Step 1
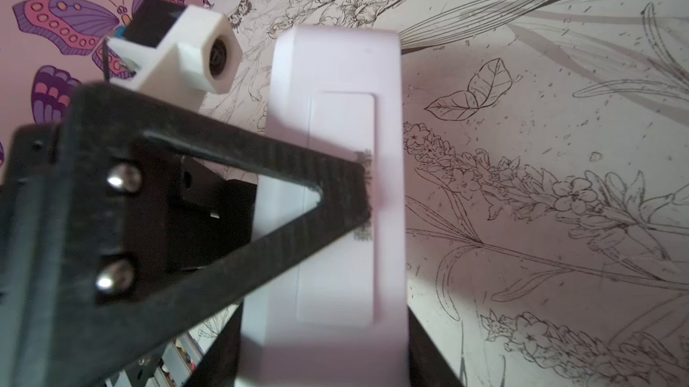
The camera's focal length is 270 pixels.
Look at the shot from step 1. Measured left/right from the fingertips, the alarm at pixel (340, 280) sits 0.5 cm to the right.
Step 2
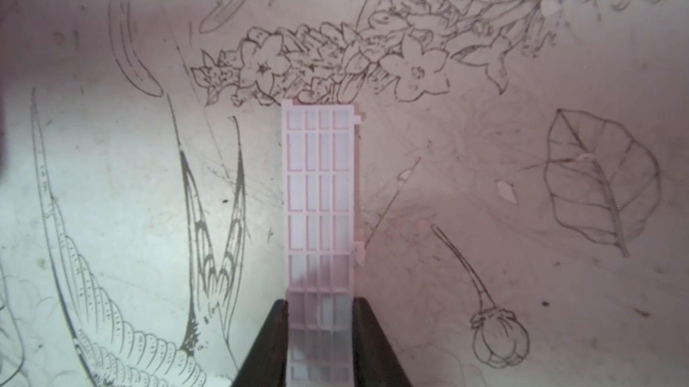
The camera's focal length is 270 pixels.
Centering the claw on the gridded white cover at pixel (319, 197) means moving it 0.1 cm to the left and 3.6 cm up.
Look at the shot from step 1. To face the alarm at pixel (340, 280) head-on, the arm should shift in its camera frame up.
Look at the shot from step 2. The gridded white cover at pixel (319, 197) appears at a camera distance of 9.3 cm.
